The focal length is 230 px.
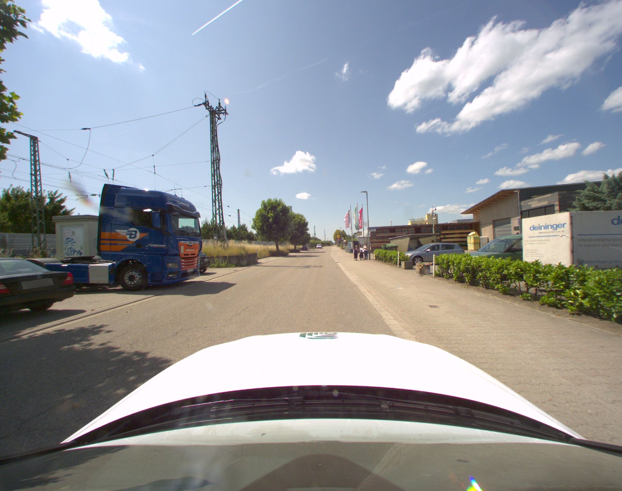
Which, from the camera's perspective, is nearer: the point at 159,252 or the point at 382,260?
the point at 159,252

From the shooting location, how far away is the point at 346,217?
40.3m

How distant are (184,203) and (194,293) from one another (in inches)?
163

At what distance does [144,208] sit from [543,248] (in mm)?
12821

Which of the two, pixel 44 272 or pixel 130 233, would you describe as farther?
pixel 130 233

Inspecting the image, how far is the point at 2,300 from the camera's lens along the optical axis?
464 centimetres

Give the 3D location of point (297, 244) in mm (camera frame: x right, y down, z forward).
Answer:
(-4352, 9, 57196)

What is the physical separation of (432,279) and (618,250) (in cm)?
469

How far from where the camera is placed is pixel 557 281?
192 inches

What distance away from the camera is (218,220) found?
800 inches

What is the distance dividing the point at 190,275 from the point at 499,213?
163 feet

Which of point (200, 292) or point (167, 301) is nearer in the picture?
point (167, 301)

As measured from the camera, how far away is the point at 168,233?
843 cm

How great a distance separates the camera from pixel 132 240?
331 inches

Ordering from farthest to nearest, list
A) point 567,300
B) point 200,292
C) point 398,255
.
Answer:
point 398,255
point 200,292
point 567,300

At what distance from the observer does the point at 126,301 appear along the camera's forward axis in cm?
688

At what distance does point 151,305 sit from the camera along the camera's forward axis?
643 cm

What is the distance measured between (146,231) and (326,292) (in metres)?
6.82

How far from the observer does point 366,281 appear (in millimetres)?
9395

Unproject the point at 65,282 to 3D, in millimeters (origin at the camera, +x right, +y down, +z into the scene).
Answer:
(-6155, 941, 5726)

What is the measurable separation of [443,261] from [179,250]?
10374 mm

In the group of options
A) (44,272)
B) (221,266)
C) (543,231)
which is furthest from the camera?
(221,266)

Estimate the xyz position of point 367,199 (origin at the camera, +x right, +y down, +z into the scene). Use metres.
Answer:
(4.90, -4.18, 21.93)
